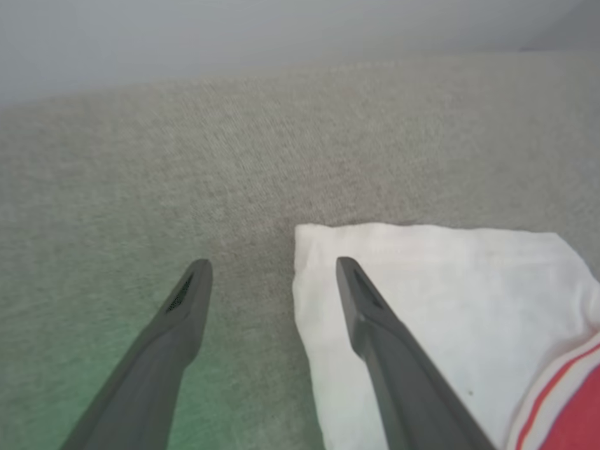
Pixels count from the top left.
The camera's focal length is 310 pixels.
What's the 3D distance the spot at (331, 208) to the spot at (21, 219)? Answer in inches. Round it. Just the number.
6
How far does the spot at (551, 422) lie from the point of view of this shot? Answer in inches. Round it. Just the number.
6
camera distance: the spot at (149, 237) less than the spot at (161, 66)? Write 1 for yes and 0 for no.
1
